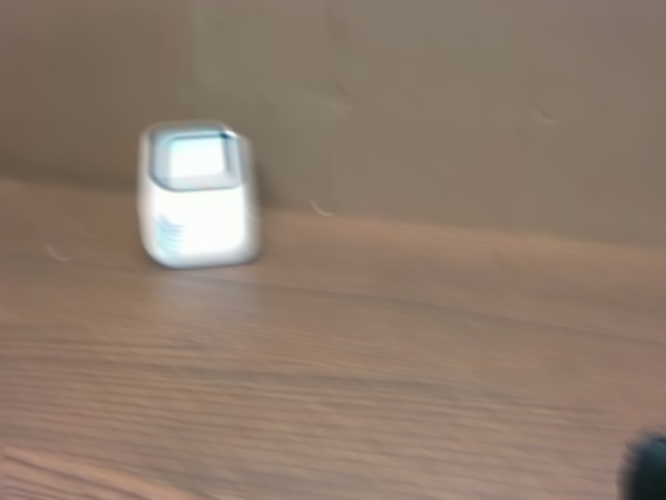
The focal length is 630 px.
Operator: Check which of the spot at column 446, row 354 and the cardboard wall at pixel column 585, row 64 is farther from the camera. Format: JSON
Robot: {"estimate": "cardboard wall at pixel column 585, row 64"}
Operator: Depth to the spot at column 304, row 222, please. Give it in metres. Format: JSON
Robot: {"estimate_m": 0.64}
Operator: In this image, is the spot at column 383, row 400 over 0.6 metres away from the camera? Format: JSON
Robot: {"estimate": false}
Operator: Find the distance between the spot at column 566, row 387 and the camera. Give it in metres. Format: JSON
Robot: {"estimate_m": 0.41}
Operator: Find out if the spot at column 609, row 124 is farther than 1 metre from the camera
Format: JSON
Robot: {"estimate": false}
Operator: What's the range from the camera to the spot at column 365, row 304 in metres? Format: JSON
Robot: {"estimate_m": 0.50}
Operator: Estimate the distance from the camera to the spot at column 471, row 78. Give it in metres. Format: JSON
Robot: {"estimate_m": 0.56}
